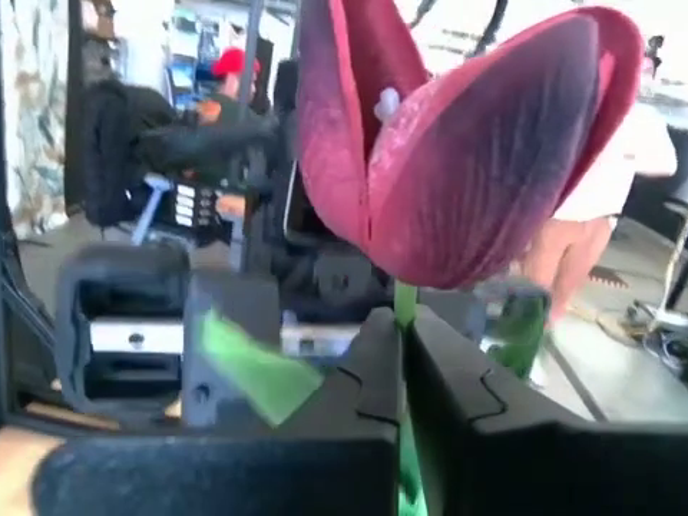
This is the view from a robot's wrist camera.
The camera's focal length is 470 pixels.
How much further away from here is the surface at (x=56, y=225) than the surface at (x=641, y=410)?
Answer: 53.1 centimetres.
How much further away from here is the surface at (x=221, y=357) than the surface at (x=250, y=462)?
Answer: 11.2 centimetres.
How much further away from here is the surface at (x=331, y=162) than the surface at (x=572, y=98)?
Answer: 2.0 centimetres.
camera to the surface at (x=552, y=101) distance pls
Answer: 7.5 centimetres.
Length of the straight line joining the surface at (x=572, y=98) and the surface at (x=250, y=462)?
Answer: 7.2 centimetres.
